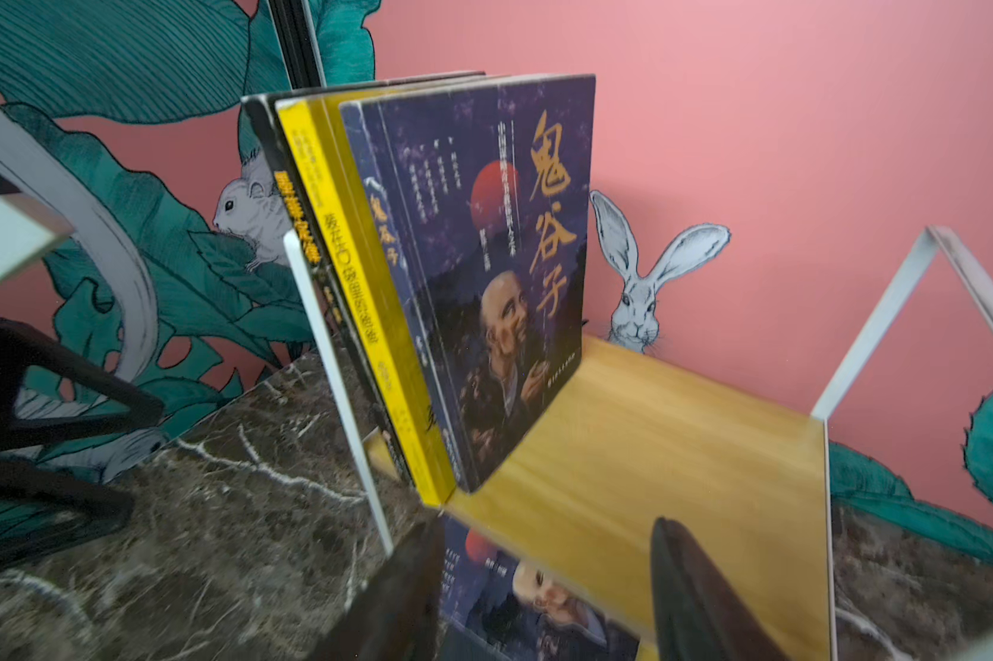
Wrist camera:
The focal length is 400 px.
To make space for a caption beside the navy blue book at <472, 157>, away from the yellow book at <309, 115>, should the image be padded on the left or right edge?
Right

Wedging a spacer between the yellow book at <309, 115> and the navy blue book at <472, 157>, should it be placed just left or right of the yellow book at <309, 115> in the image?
Right

